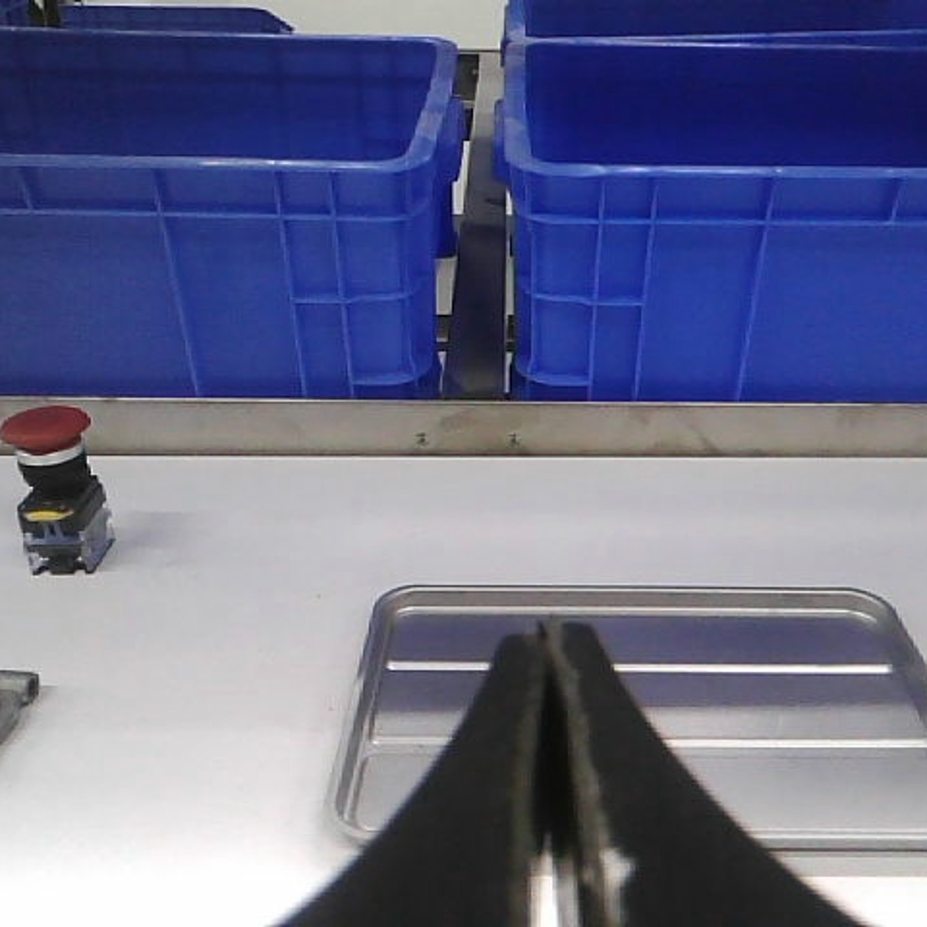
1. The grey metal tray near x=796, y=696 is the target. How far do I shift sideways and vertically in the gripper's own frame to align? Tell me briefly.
The gripper should go 10.4 centimeters right and 16.5 centimeters down.
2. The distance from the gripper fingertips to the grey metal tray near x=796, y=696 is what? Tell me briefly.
Something like 30.4 centimeters.
